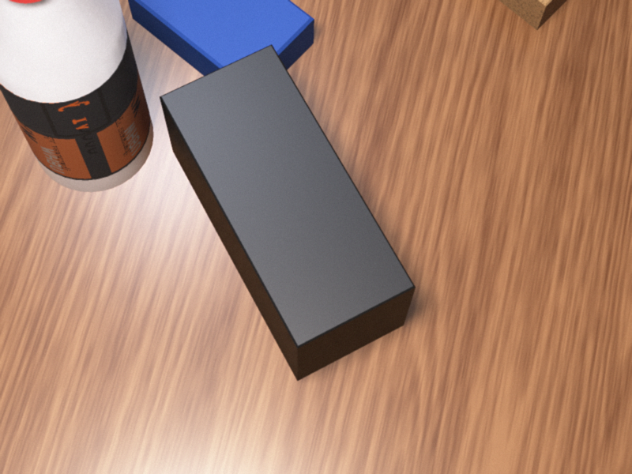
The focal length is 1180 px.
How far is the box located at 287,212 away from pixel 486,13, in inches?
7 in

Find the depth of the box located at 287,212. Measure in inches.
20 in

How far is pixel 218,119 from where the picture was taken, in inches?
20 in

